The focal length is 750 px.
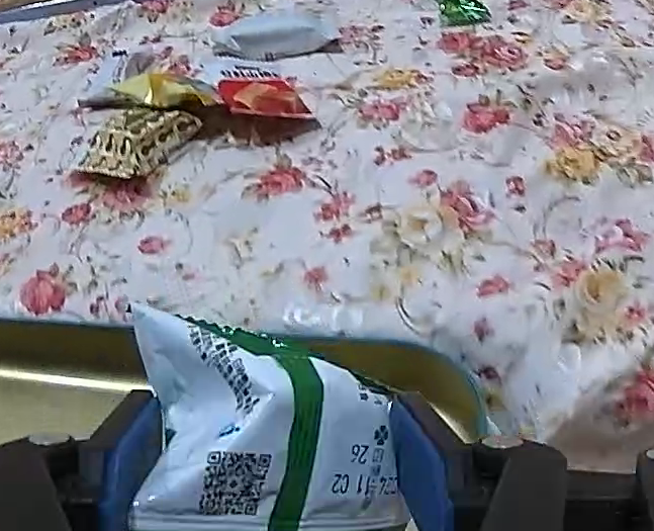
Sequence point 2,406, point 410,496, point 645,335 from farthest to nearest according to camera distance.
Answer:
point 2,406
point 645,335
point 410,496

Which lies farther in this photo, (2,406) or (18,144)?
(18,144)

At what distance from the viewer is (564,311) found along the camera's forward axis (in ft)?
0.95

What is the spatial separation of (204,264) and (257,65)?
0.16 metres

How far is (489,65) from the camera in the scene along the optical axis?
42.9 cm

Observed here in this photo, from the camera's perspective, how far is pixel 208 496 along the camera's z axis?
122mm

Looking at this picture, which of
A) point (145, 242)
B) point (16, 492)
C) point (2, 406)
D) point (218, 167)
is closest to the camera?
point (16, 492)

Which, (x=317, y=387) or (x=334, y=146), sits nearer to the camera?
(x=317, y=387)

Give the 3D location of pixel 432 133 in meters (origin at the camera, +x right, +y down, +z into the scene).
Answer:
(0.055, -0.069, 0.390)

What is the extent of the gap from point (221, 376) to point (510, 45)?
371 millimetres

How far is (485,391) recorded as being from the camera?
0.29 metres

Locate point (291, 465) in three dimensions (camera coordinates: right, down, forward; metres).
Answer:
(-0.006, 0.034, 0.126)

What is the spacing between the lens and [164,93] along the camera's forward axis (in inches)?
15.56

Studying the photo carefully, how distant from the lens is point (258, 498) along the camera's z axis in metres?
0.12

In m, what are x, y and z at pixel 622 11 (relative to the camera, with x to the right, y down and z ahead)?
(0.200, -0.167, 0.459)

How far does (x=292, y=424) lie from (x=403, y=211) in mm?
229

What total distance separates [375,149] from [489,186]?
0.07m

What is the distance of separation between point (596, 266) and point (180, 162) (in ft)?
0.73

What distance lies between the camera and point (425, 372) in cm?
29.2

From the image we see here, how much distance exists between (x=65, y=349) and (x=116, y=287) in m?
0.04

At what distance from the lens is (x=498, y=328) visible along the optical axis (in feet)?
0.96

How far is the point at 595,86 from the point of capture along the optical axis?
0.39 meters

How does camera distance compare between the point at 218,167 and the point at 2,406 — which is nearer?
the point at 2,406
